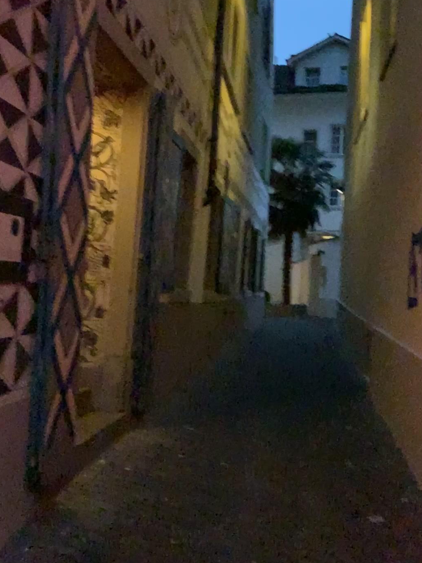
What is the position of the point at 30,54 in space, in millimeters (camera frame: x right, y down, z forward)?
(-850, -1069, 3056)

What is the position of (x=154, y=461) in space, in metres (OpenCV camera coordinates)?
(-0.39, 1.22, 4.48)

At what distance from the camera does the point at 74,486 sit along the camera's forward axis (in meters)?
3.83

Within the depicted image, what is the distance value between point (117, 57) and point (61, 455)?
8.47ft

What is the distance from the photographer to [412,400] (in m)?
4.40

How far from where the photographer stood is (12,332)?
9.92 ft

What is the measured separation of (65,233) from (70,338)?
564 millimetres

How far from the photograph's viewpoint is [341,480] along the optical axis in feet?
13.8

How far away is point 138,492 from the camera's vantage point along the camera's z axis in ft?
12.8

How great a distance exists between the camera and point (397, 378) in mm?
4945

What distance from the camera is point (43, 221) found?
331cm

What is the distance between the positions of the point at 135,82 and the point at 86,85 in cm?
135

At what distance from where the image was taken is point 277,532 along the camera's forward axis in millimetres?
3432

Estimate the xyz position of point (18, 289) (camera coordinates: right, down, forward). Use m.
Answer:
(-0.90, 0.03, 3.07)

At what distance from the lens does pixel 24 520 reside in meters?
3.23
